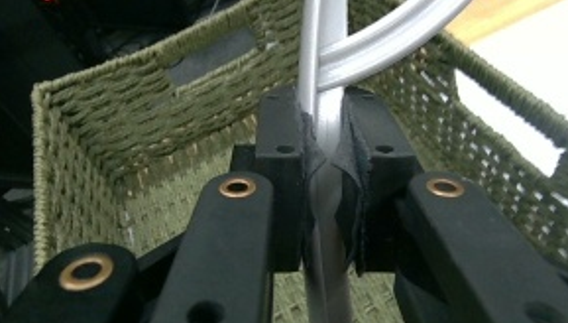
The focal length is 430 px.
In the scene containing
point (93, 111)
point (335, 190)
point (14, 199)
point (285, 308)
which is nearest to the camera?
point (335, 190)

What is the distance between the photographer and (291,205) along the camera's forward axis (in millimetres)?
86

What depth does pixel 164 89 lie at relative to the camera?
1.147 feet

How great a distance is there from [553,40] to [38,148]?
1.429 feet

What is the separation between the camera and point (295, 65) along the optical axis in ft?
1.258

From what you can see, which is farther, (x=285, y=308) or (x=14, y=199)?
(x=14, y=199)

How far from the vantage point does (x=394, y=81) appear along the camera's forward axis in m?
0.338

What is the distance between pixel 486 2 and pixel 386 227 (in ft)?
1.515

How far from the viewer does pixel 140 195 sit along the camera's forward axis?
370 millimetres

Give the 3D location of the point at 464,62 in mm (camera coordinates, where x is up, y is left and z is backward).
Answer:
(56, -102, -237)

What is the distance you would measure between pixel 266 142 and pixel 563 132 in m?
0.166

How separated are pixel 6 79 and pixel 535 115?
4.684 feet

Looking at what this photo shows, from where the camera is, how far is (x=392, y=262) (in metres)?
0.092

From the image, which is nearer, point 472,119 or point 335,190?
point 335,190

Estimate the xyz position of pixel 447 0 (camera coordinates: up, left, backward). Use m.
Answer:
(0.038, -0.038, -0.097)

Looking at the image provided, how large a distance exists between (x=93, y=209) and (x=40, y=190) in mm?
65

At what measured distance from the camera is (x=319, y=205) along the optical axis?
99 millimetres

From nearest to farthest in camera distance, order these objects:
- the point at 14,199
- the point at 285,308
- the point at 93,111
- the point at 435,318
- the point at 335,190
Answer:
the point at 435,318
the point at 335,190
the point at 285,308
the point at 93,111
the point at 14,199

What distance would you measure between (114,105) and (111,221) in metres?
0.092

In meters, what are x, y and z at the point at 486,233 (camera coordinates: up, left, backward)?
(-0.011, -0.031, -0.066)

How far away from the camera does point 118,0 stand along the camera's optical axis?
1557 mm

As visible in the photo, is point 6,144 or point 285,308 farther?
point 6,144

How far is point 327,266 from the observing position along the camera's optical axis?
0.325 feet
